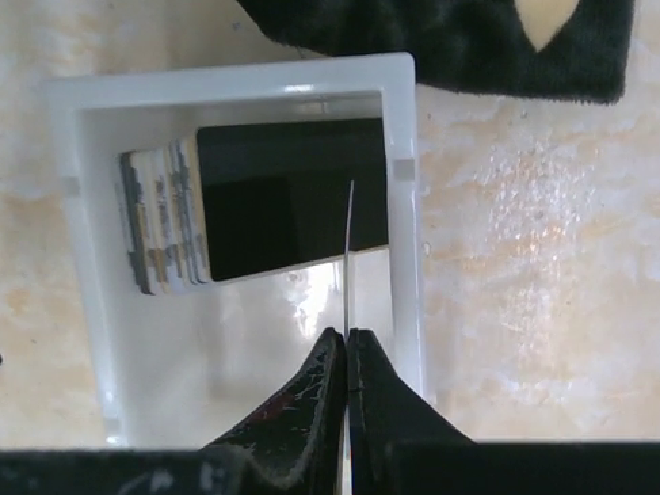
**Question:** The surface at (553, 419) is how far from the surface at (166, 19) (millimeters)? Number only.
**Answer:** 258

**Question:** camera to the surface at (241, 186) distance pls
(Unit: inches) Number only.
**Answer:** 8.3

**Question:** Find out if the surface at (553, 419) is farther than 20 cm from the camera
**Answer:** yes

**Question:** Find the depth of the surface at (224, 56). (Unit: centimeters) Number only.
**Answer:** 26.1

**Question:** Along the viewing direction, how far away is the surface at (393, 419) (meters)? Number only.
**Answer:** 0.086

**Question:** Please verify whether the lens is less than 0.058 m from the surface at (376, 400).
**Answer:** no

